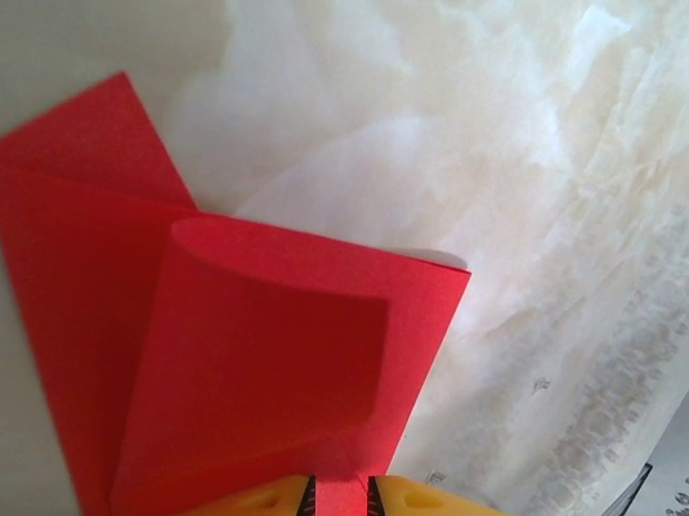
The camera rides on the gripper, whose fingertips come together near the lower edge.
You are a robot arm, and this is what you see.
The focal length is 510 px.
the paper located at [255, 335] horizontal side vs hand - Left.
